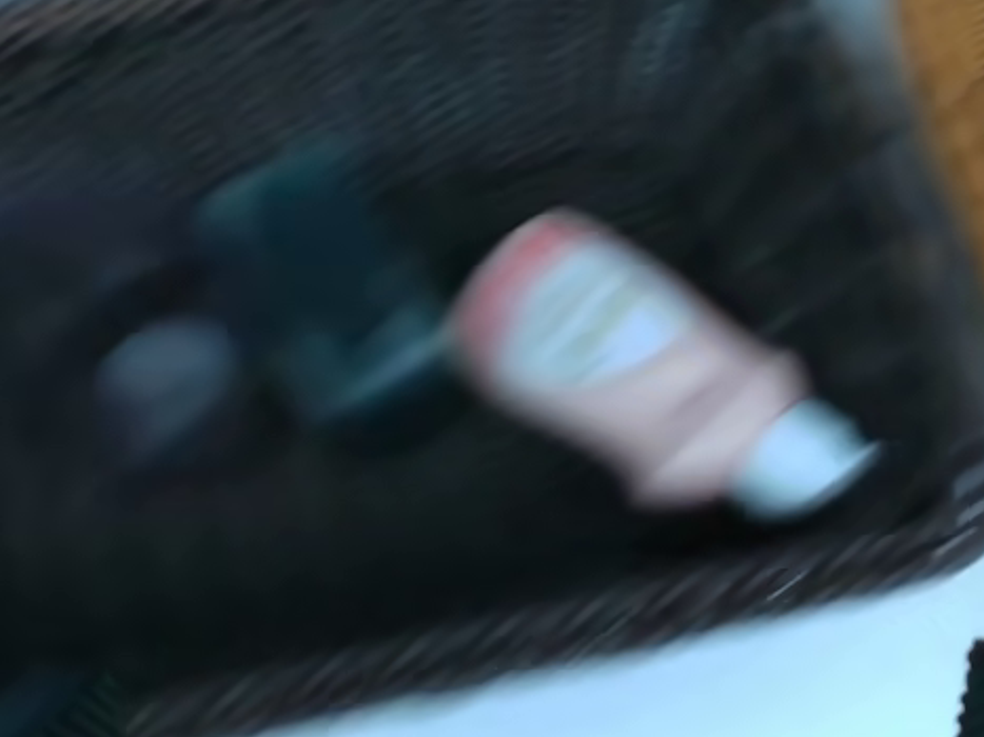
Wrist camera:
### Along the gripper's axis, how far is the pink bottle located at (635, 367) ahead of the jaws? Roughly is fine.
0.21 m

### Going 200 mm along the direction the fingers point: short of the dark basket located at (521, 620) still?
No

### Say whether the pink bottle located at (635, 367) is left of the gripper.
No

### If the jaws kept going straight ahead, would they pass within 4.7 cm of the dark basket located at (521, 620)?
No

